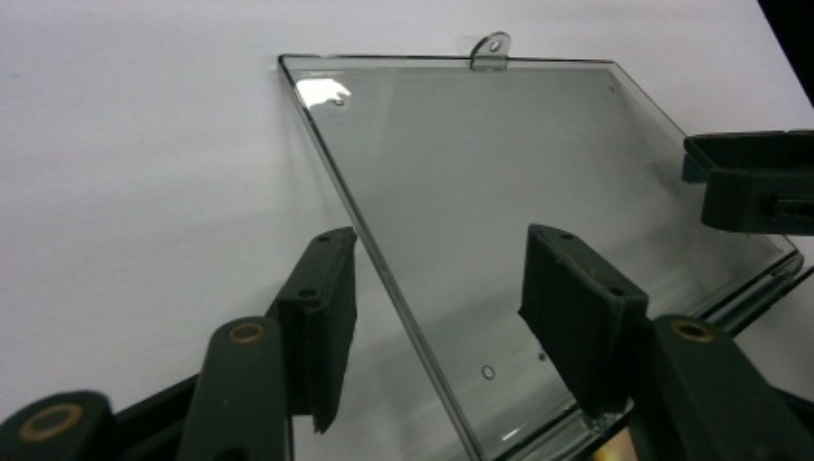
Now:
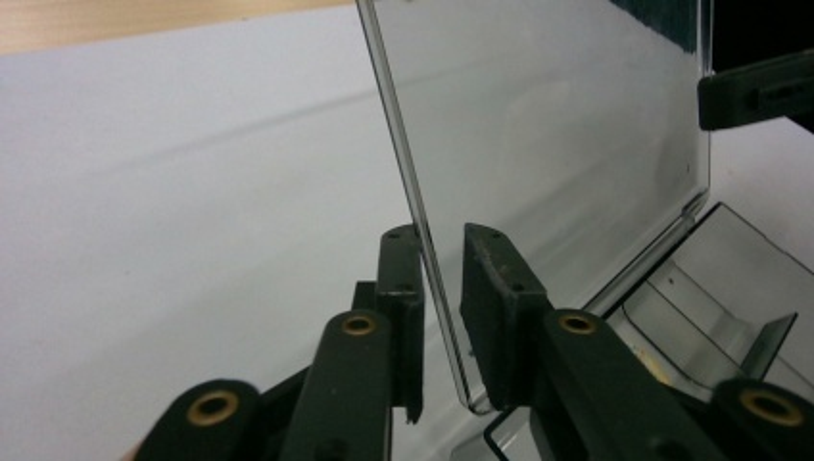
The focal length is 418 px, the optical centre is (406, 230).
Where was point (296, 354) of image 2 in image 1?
[251, 284]
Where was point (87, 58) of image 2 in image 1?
out of view
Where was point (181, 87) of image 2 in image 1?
out of view
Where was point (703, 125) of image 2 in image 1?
moved
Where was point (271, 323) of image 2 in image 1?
[227, 230]
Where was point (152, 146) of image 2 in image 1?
out of view
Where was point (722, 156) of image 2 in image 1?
hidden
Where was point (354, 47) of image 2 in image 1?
out of view
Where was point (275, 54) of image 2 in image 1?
out of view
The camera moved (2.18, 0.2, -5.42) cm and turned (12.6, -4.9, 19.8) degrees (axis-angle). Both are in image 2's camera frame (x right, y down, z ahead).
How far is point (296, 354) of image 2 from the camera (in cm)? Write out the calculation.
Same point in image 1: (251, 284)
Lens distortion: small
With the camera's turn undone = (251, 284) rotated by (-12.6, 4.9, -19.8) degrees = (325, 424)
Disparity in y = 424 − 354 = 70 px
Pixels from centre = 424 − 230 = 194 px
Depth = (focal length × move down − pixels from centre × move ahead) / disparity = (418 × 0.2 − 194 × (-5.42)) / 70 = (83.6 − (-1051.48)) / 70 = 1135.08 / 70 = 16.2 cm
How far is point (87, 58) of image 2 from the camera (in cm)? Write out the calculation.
Same point in image 1: out of view, so can't triangulate
Depth by eye ≈ 22.8 cm
